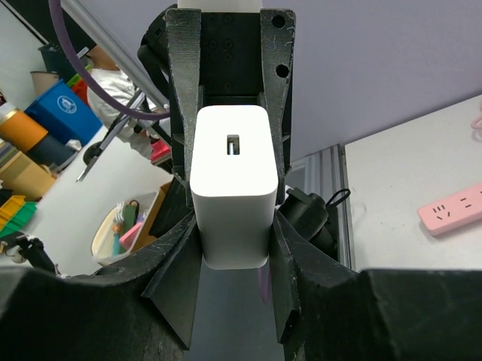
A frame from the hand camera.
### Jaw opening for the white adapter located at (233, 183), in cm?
My estimate is 3.0 cm.

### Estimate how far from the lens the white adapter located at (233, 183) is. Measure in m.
Around 0.103 m.

